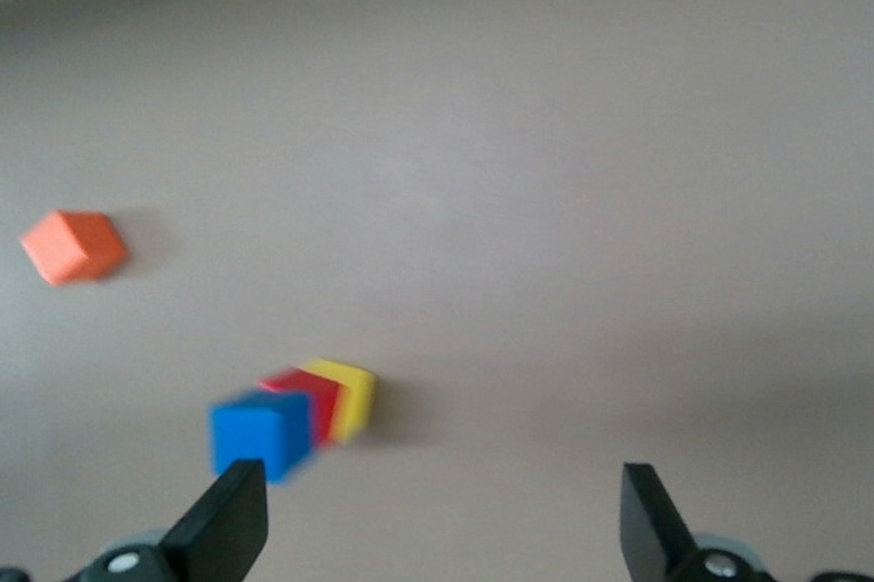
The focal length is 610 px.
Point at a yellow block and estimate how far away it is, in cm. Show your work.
Location: (353, 404)
Endpoints: (333, 361), (363, 428)
Span in pixels = √((363 - 333)² + (428 - 361)²) = 73 px
Real span ≈ 6.6 cm
Distance from the camera = focal length × real span / span in pixels = 610 × 6.6 / 73 = 55.2 cm
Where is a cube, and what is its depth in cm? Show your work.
Location: (72, 247)
Endpoints: (53, 211), (93, 278)
Span in pixels = √((93 - 53)² + (278 - 211)²) = 78 px
Real span ≈ 6.9 cm
Distance from the camera = focal length × real span / span in pixels = 610 × 6.9 / 78 = 54.0 cm
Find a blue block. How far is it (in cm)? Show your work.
Location: (262, 426)
Endpoints: (211, 436), (309, 436)
Span in pixels = 309 - 211 = 98 px
Real span ≈ 6.5 cm
Distance from the camera = focal length × real span / span in pixels = 610 × 6.5 / 98 = 40.5 cm
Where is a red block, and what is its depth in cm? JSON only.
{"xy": [294, 379], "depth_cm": 47.3}
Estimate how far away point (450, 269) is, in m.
0.515
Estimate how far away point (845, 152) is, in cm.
45.0
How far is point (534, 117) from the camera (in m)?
0.494
